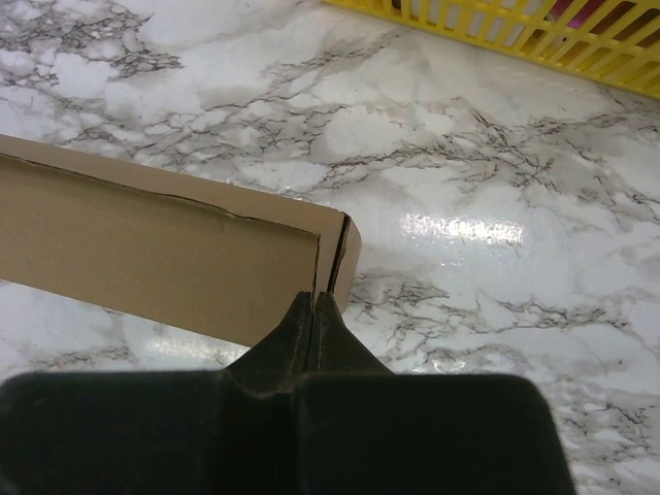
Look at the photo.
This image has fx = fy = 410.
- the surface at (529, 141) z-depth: 330 mm.
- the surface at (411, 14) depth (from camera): 315 mm.
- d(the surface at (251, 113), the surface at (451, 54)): 178 mm.
